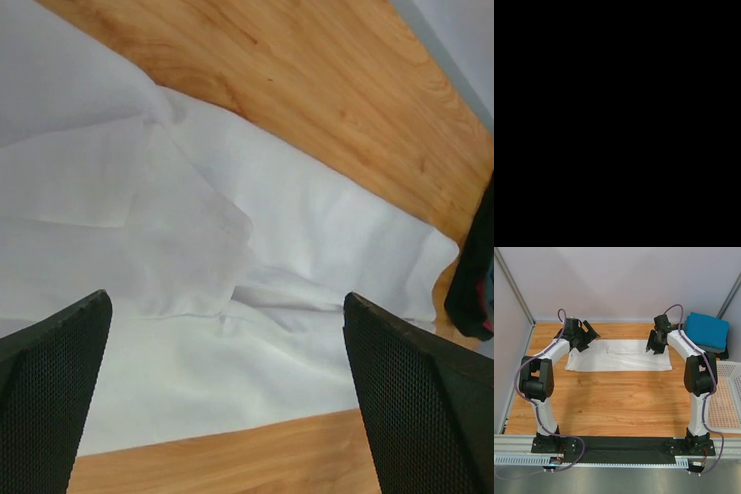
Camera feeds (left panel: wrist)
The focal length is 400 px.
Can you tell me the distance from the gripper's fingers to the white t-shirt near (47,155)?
The white t-shirt near (47,155) is located 4.4 in from the end effector's fingertips.
